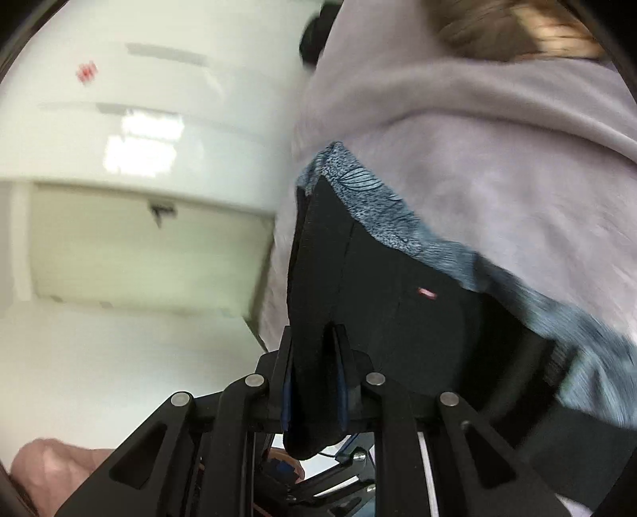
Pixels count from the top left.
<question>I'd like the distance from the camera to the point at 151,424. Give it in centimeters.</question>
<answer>5.0 centimeters from the camera.</answer>
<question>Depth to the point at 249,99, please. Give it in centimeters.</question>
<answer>It's roughly 104.1 centimeters from the lens.</answer>
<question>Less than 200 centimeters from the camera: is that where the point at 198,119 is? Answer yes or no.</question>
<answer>yes</answer>
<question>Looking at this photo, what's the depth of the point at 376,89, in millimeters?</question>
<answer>That's 271 millimeters.</answer>
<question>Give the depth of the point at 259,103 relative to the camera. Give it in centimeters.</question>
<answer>About 108.2 centimeters from the camera.</answer>
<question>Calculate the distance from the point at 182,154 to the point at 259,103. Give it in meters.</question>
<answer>Approximately 0.492 meters.</answer>
